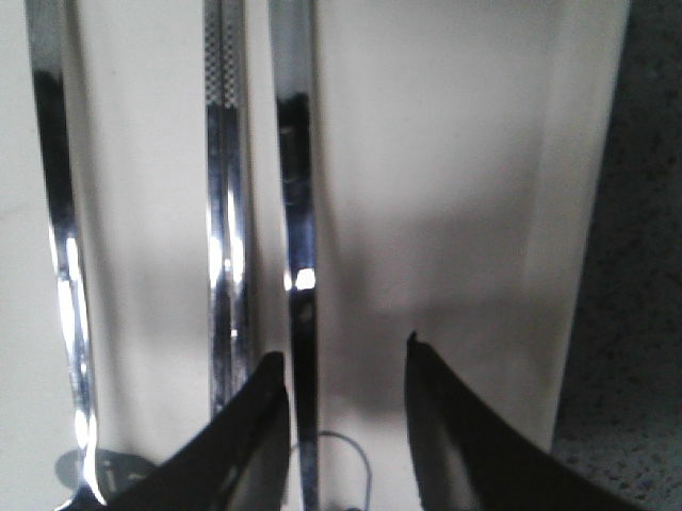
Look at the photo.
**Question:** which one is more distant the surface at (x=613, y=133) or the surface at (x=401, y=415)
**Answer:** the surface at (x=401, y=415)

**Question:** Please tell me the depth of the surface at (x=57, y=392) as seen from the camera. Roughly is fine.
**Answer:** 15 centimeters

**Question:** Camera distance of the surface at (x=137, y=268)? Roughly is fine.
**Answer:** 13 centimeters

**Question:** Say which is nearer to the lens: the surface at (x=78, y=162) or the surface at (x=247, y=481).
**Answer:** the surface at (x=247, y=481)

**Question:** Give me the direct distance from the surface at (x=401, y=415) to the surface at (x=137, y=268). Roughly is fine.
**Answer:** 8 centimeters

